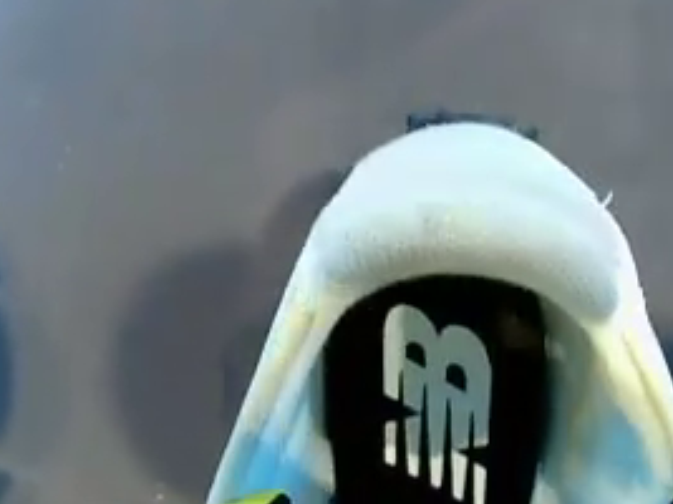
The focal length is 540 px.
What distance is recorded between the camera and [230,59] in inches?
7.83

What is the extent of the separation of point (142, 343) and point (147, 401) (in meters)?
0.02

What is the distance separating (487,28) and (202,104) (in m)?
0.11

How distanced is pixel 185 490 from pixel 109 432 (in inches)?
1.54

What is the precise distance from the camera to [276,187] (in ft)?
0.62

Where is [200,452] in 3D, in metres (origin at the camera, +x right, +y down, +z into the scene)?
(-0.055, 0.073, 0.188)

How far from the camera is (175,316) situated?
7.61 inches

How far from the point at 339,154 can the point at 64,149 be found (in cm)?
12.4

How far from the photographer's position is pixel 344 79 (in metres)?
0.19

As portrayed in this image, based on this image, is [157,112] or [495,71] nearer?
[495,71]

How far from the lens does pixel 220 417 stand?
0.19 metres

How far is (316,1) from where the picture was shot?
19.5 cm

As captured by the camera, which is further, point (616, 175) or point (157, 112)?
point (157, 112)

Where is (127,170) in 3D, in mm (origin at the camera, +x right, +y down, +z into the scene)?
(-86, -33, 202)

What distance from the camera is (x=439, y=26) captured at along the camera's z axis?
186mm

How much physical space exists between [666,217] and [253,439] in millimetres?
158

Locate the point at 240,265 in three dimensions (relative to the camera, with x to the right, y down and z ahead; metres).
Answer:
(-0.035, 0.004, 0.190)

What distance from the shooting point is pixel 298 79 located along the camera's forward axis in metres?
0.19

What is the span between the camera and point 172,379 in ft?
0.63

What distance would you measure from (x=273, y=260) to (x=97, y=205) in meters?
0.08

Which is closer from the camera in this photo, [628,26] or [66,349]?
[628,26]
